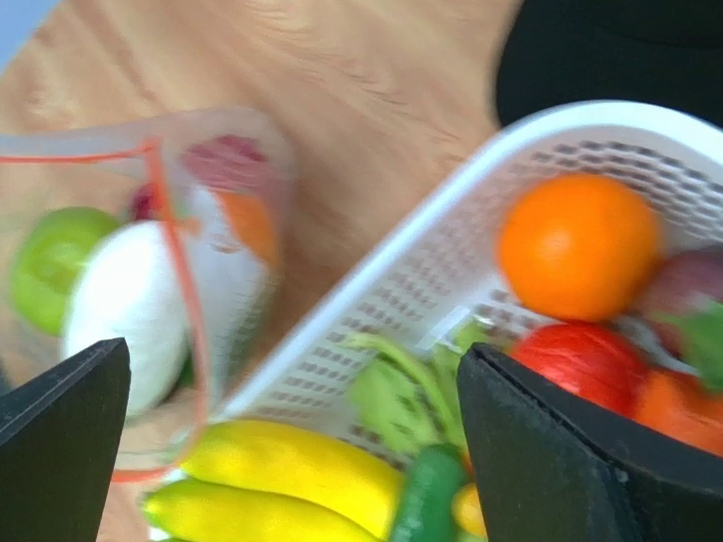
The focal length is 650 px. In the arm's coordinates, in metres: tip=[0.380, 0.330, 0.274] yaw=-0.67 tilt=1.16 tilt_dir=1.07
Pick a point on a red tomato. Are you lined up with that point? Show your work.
Red tomato: at (576, 353)
Spot straight below the gripper: (457, 405)
Offset right in the image ≈ 0.067 m
Offset up in the image ≈ 0.019 m
Image right, in the arm's axes = (cos(yaw), sin(yaw)) = (cos(-0.67), sin(-0.67)) = (0.784, -0.621)
Image up, in the arm's axes = (-sin(yaw), cos(yaw)) = (0.621, 0.784)
Move = offset right · image right + offset up · image up = 0.067 · (0.784, -0.621) + 0.019 · (0.621, 0.784) = (0.064, -0.027) m
Target = tip + move = (0.380, 0.330) + (0.064, -0.027) = (0.444, 0.303) m
Length of the move = √(0.064² + (-0.027)²) = 0.069 m
Lined up (within 0.02 m)? 0.069 ≥ 0.02, so no
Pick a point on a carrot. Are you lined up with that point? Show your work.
Carrot: at (705, 418)
Spot straight below the gripper: (457, 405)
Offset right in the image ≈ 0.111 m
Offset up in the image ≈ -0.013 m
Image right, in the arm's axes = (cos(yaw), sin(yaw)) = (cos(-0.67), sin(-0.67)) = (0.784, -0.621)
Image up, in the arm's axes = (-sin(yaw), cos(yaw)) = (0.621, 0.784)
Move = offset right · image right + offset up · image up = 0.111 · (0.784, -0.621) + (-0.013) · (0.621, 0.784) = (0.079, -0.079) m
Target = tip + move = (0.380, 0.330) + (0.079, -0.079) = (0.459, 0.251) m
Length of the move = √(0.079² + (-0.079)²) = 0.112 m
Lined up (within 0.02 m)? 0.112 ≥ 0.02, so no
